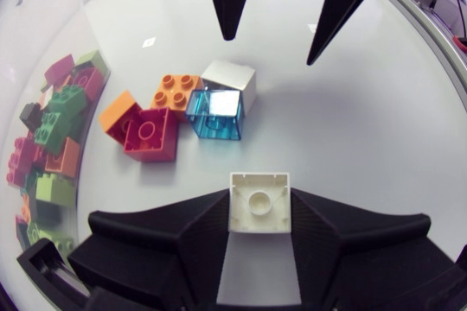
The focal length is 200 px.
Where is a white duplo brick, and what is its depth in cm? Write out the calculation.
Pixel: (259, 200)
Edge pixels: (259, 232), (261, 172)
Span in the image = sqrt((261 - 259)**2 + (232 - 172)**2) = 60 px
Real span ~ 3.3 cm
Distance from the camera = focal length * real span / span in the image = 200 * 3.3 / 60 = 11.0 cm
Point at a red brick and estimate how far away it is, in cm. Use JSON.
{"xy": [150, 135], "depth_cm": 12.2}
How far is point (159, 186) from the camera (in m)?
0.121
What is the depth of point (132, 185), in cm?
12.1
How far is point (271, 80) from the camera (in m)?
0.157
